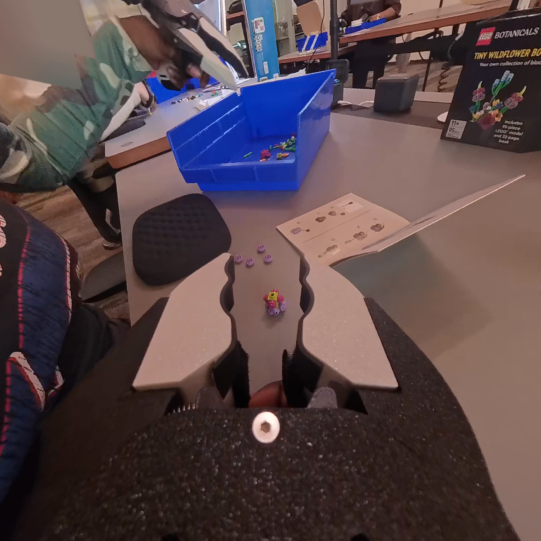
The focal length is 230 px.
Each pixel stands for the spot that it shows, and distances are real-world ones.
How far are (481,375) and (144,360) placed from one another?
0.20m

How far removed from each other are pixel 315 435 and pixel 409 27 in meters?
2.18

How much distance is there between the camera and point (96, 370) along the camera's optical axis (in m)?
0.07

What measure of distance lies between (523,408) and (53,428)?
0.996 feet

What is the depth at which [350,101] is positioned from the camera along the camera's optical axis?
63.2 cm

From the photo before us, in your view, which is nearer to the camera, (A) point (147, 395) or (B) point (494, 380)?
(A) point (147, 395)

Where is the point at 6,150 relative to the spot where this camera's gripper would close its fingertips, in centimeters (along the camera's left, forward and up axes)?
(36.6, 17.2, 15.9)

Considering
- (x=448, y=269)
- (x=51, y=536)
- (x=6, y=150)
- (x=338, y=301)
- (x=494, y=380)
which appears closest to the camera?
(x=51, y=536)

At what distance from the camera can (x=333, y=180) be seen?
35.5 centimetres

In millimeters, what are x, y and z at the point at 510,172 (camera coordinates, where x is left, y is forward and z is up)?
(-297, 281, 122)

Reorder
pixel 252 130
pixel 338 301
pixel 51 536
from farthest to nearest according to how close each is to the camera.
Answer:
pixel 252 130 > pixel 338 301 > pixel 51 536

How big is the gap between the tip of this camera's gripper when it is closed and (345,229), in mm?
157

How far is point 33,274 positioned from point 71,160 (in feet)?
1.01

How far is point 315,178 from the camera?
0.37 meters

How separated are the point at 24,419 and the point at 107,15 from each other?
6423 mm

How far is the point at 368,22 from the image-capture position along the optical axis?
215.5 cm

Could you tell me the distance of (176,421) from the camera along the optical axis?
0.05 metres

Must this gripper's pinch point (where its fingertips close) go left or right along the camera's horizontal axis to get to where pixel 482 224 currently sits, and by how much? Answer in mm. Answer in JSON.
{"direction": "right", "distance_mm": 219}

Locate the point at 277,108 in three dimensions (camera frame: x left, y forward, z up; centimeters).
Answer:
(-1.6, 51.4, 36.6)

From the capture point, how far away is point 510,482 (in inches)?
4.48

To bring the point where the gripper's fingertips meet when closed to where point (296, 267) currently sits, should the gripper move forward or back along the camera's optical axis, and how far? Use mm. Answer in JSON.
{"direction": "forward", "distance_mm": 99}

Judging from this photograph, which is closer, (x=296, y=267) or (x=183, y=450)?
(x=183, y=450)

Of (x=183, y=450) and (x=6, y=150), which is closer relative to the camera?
(x=183, y=450)

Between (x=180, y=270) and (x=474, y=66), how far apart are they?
46.6 cm

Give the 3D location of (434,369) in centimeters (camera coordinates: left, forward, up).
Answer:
(-4.8, 6.7, -2.9)

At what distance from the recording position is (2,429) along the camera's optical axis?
5.19 inches

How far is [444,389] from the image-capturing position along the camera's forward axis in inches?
2.43
